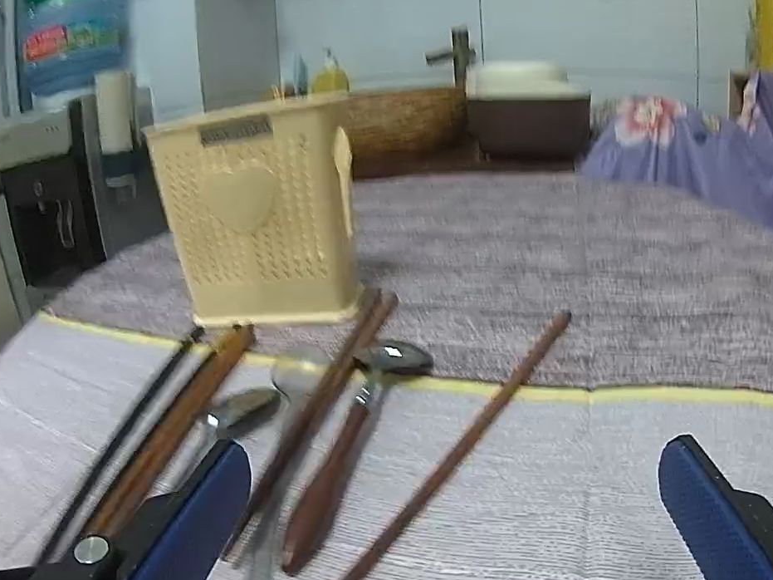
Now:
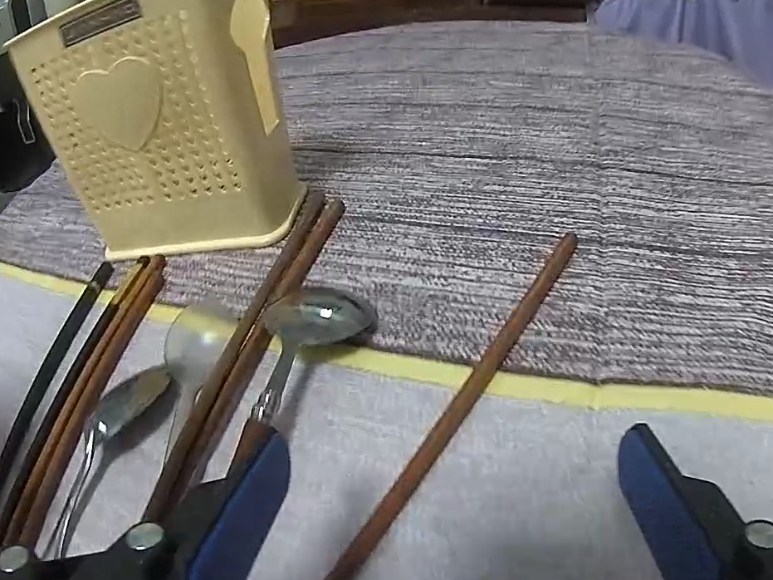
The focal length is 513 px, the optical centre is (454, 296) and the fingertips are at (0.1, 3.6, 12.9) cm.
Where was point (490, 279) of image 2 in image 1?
[511, 339]
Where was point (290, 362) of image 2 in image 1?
[373, 384]
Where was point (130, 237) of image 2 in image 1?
[223, 307]
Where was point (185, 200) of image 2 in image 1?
[278, 281]
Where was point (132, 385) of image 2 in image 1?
[238, 398]
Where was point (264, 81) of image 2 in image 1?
[346, 199]
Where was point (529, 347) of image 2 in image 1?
[541, 374]
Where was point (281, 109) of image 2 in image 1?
[352, 224]
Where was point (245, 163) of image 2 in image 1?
[332, 256]
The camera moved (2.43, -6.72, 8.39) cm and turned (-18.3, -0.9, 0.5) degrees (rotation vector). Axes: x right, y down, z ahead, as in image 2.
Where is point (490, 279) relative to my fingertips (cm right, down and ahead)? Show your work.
Same point in image 1: (511, 339)
Lens distortion: small
Corrected for the turn = (511, 339) rotated by (18.3, 0.9, -0.5) degrees = (520, 172)
Disparity in y = 172 - 279 = -107 px
Pixels from centre = 172 - 296 = -124 px
Depth = (focal length · move down - pixels from centre · move ahead) / disparity = (513 · (-6.72) - (-124) · 8.39) / (-107) = (-3447.36 - (-1040.36)) / (-107) = -2407 / (-107) = 22.5 cm
Right of the camera = (x - centre x) · depth / focal length = (490 - 454) · 22.5 / 513 = 1.6 cm
Down from the camera = (y - centre y) · depth / focal length = (279 - 296) · 22.5 / 513 = -0.7 cm
Offset = (right, down, depth) - fingertips = (1.6, -0.7, 22.5) - (0.1, 3.6, 12.9) = (1.5, -4.3, 9.6) cm
Would closing now pinch that exact spot? no
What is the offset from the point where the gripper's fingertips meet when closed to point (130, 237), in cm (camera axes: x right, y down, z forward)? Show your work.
Same point in image 1: (223, 307)
Lens distortion: too large to triangulate
Estimated depth ≈ 26.0 cm
Right of the camera ≈ -19.3 cm
Down from the camera ≈ -3.5 cm
Offset = (right, down, depth) - fingertips = (-19.3, -3.5, 26.0) - (0.1, 3.6, 12.9) = (-19.4, -7.1, 13.1) cm
Would closing now pinch that exact spot? no
